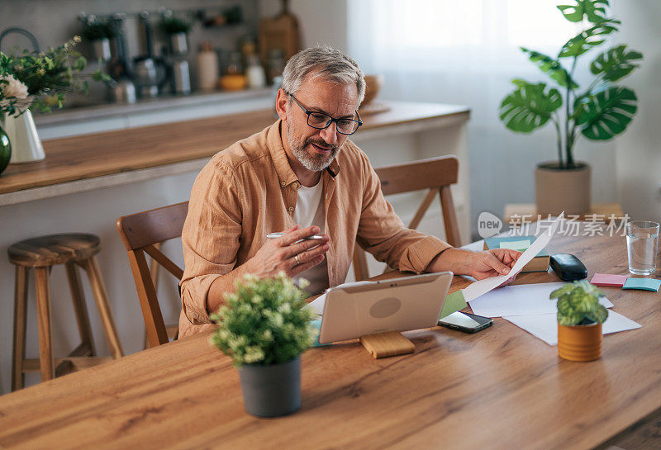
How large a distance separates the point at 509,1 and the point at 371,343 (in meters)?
3.02

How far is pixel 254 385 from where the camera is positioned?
102 cm

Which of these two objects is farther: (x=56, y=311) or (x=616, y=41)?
(x=616, y=41)

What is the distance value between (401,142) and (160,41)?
2.53m

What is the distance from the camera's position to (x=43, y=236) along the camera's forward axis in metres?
2.35

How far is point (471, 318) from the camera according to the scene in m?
1.38

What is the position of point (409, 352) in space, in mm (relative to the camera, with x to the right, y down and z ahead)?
(140, 228, 1249)

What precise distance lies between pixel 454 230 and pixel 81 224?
1285 mm

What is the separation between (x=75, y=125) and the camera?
4.17m

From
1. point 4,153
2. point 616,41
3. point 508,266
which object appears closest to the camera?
point 508,266

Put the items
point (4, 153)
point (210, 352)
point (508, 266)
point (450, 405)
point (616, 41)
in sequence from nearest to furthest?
1. point (450, 405)
2. point (210, 352)
3. point (508, 266)
4. point (4, 153)
5. point (616, 41)

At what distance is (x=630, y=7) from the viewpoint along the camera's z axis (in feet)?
10.9

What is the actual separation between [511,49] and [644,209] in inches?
44.0

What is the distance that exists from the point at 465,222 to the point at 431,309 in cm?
211

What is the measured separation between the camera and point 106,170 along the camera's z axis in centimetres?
224

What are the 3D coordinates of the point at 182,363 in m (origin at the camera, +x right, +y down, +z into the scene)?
(-0.26, 0.25, 1.25)

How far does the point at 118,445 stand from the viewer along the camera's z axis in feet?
3.27

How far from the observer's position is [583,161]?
3.71 meters

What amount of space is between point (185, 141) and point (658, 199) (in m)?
2.29

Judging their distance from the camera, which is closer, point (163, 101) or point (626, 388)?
point (626, 388)

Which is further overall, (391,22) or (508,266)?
(391,22)

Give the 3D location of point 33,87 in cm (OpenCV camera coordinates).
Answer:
(-104, -48, 245)

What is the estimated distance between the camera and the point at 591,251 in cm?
178
